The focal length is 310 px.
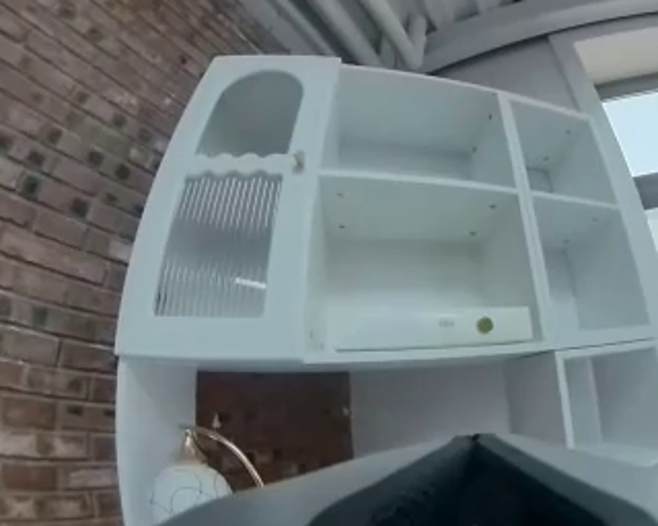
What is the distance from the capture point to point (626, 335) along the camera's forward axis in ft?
1.233

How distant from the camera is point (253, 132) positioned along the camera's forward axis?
57.3 cm

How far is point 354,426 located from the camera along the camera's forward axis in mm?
1062

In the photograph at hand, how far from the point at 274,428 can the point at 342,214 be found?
24.57 inches

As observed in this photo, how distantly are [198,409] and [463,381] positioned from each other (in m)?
0.725

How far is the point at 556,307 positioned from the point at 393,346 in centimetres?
50.9

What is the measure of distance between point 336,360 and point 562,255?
670 mm

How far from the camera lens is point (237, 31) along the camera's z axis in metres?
1.036

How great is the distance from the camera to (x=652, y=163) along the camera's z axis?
776 mm

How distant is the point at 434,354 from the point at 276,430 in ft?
2.085

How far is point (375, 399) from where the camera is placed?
3.404 feet

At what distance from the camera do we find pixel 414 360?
430mm

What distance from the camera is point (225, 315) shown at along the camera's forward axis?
453 mm

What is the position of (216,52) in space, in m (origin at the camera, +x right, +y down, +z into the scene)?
(-0.408, -0.664, 0.964)

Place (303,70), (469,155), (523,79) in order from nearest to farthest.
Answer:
(303,70), (469,155), (523,79)

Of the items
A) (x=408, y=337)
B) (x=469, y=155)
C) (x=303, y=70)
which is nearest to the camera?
(x=408, y=337)

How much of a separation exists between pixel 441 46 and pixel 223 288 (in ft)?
4.700

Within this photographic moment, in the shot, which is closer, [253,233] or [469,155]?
[253,233]

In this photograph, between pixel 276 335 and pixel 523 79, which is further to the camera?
pixel 523 79

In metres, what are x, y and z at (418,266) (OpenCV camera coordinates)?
(0.203, 0.007, 0.704)

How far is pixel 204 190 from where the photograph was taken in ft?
1.748

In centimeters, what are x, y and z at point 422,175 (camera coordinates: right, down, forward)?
(24.2, -24.3, 80.9)

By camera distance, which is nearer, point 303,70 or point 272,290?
point 272,290
